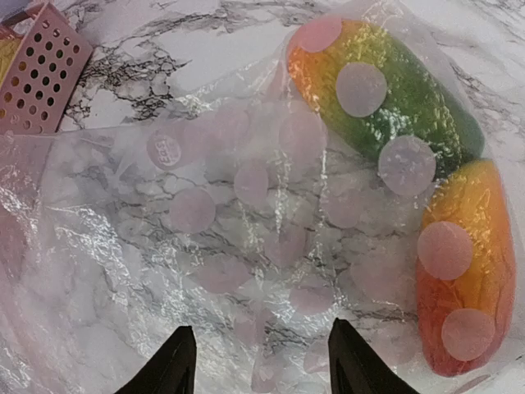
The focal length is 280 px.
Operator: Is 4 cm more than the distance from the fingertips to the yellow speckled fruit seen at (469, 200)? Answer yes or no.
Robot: no
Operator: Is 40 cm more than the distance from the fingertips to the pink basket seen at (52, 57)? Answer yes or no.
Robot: yes
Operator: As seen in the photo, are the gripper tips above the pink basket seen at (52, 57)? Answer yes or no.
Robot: no
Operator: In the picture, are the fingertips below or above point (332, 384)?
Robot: above
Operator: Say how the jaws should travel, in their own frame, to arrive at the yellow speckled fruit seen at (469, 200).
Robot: 8.5 cm right / 4.4 cm up / 2.1 cm forward
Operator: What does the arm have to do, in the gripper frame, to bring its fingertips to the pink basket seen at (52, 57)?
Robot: 19.3 cm left / 11.6 cm up / 17.1 cm forward
